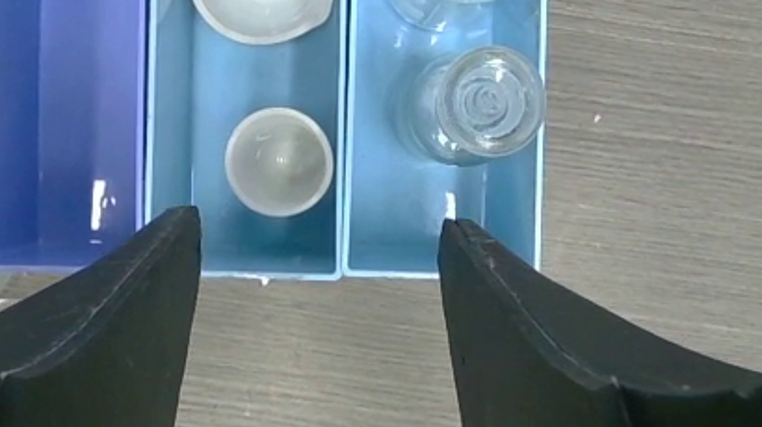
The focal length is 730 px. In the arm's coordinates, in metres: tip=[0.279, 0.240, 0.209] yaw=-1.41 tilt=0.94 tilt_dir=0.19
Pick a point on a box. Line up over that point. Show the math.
Box: at (49, 127)
Spot straight below the gripper: (334, 220)
Error right in the image ≈ -0.137 m
Error up in the image ≈ 0.041 m
Image right, in the arm's axes = (cos(yaw), sin(yaw)) = (cos(-1.41), sin(-1.41)) = (0.160, -0.987)
Image up, in the arm's axes = (-sin(yaw), cos(yaw)) = (0.987, 0.160)
Move = error right × image right + error up × image up = -0.137 × (0.160, -0.987) + 0.041 × (0.987, 0.160) = (0.019, 0.142) m
Goal = tip + move = (0.279, 0.240) + (0.019, 0.142) = (0.298, 0.382) m
Distance to move = √(0.019² + 0.142²) = 0.143 m
Lined up already (within 0.02 m)? 0.143 ≥ 0.02, so no
